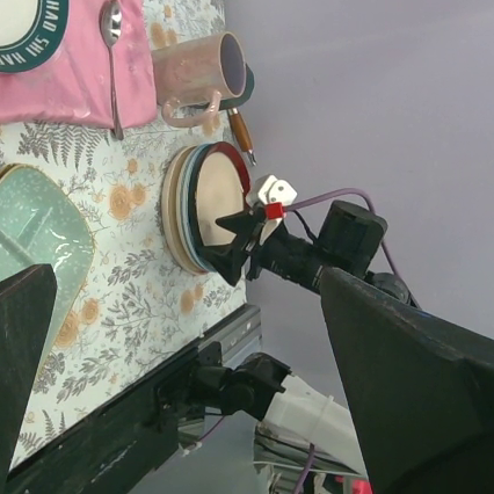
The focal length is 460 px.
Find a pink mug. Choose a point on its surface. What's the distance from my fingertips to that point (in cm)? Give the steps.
Where the fingertips would meet: pixel (186, 275), depth ≈ 14.9 cm
Pink mug: pixel (195, 71), depth ≈ 59.5 cm
Ahead = object depth - fingertip depth = 59.5 - 14.9 = 44.6 cm
Right of the fingertips ≈ 0.8 cm
Down from the fingertips ≈ -21.3 cm
Total distance = sqrt(ahead^2 + right^2 + down^2) = sqrt(44.6^2 + 0.8^2 + (-21.3)^2) = 49.4 cm
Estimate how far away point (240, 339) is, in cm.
88.0
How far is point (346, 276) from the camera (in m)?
0.129
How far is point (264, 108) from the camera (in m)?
0.898
